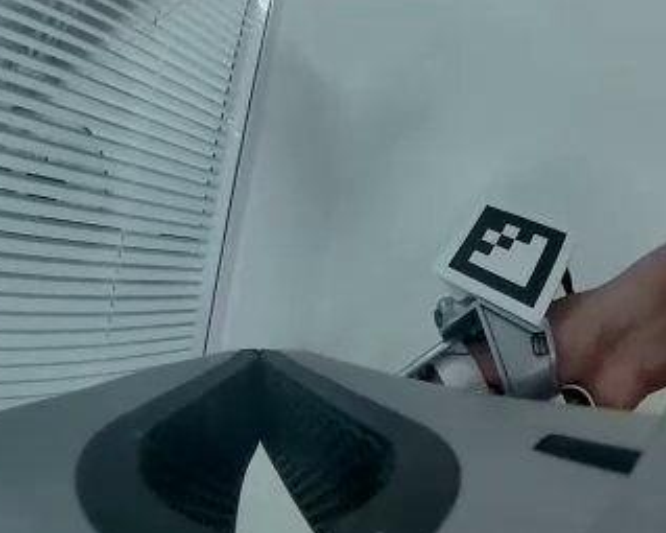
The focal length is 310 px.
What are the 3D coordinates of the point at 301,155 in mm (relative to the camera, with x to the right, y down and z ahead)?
(-55, -207, 564)

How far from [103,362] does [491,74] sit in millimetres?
752

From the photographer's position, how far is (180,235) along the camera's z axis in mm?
440

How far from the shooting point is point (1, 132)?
0.662 feet

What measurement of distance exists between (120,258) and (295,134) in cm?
38.5

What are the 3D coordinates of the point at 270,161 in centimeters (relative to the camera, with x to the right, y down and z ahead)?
(-11.8, -20.1, 57.6)

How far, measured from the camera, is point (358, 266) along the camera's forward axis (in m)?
0.559

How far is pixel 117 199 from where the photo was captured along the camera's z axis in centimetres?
34.4

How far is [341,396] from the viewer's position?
0.083m

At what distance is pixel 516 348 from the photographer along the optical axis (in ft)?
0.519

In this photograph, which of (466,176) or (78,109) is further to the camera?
(466,176)

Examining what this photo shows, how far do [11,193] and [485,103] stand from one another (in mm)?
685

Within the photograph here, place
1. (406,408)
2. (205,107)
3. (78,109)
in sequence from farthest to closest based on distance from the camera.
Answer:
(205,107) > (78,109) > (406,408)

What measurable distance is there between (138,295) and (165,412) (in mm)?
411

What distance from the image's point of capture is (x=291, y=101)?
1.830ft

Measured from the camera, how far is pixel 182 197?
1.404 ft

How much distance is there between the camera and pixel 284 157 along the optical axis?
0.572 meters

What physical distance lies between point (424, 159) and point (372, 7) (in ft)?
1.081

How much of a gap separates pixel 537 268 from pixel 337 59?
0.544m

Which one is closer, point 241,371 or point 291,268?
point 241,371

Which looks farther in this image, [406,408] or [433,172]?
[433,172]

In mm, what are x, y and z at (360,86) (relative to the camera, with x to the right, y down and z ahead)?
(60, -324, 520)

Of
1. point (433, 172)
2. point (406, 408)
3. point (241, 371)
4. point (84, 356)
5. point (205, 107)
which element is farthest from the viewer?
point (433, 172)
